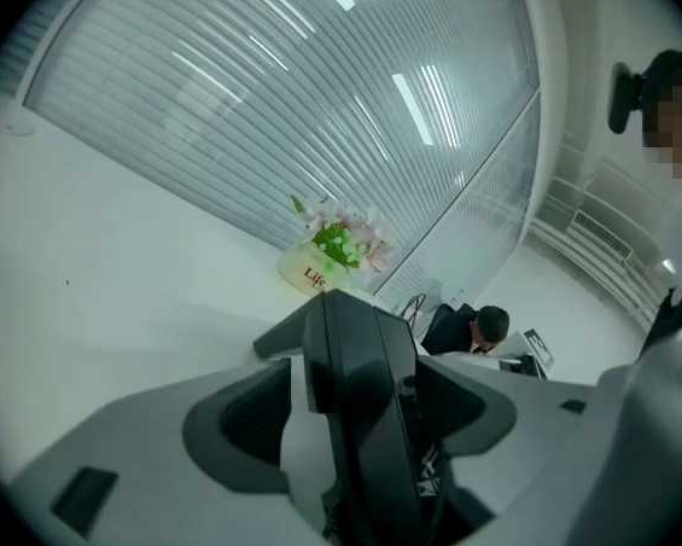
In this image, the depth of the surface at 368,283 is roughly 68.5 centimeters.
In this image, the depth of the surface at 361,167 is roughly 40.0 centimeters.
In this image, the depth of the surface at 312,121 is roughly 28.9 centimeters.
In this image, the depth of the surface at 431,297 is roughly 102.9 centimeters.
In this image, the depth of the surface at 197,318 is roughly 12.9 centimeters.
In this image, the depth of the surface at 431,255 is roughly 75.2 centimeters.
